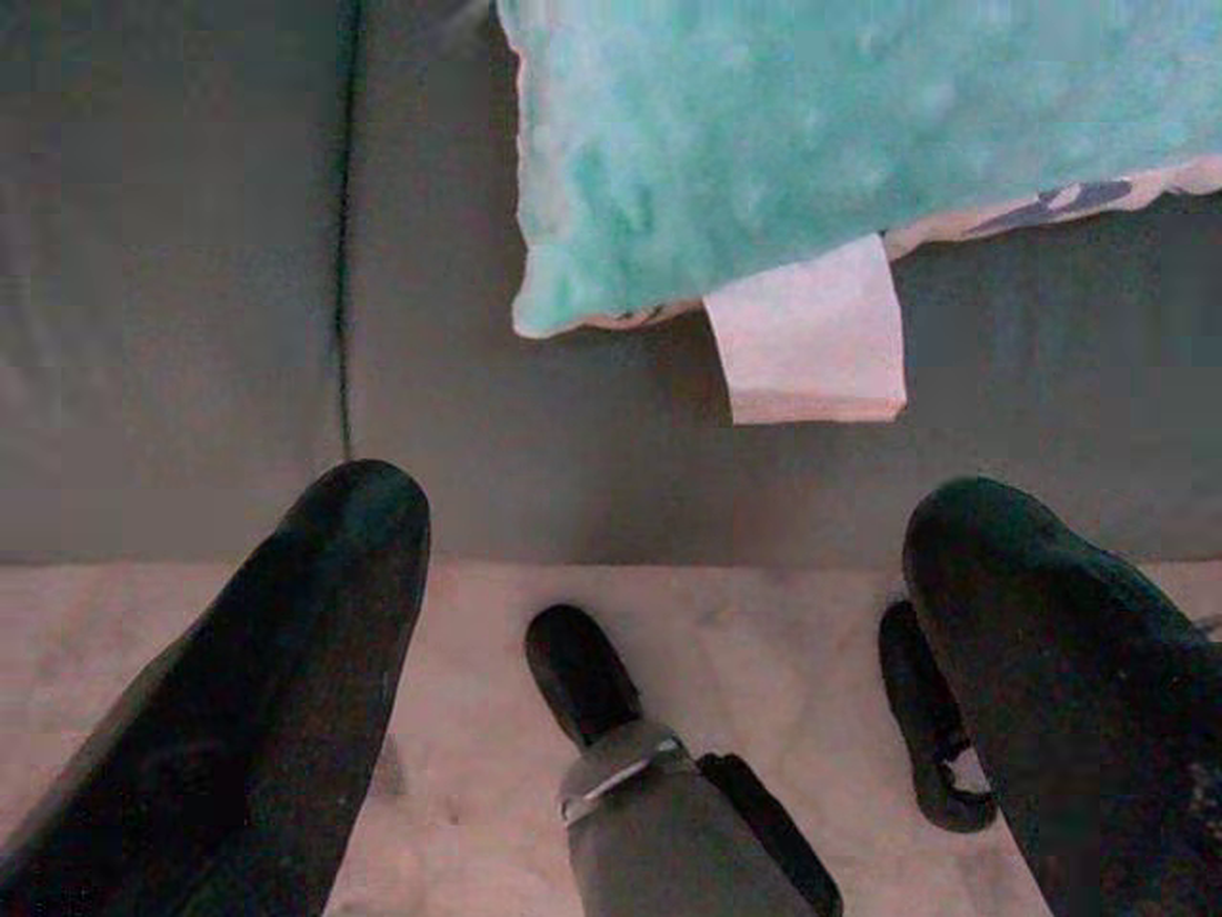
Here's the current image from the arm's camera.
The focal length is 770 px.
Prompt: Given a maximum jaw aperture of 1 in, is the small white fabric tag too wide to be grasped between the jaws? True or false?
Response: True.

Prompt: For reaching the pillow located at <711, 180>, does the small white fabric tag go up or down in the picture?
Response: up

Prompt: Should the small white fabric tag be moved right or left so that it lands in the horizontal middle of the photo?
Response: left

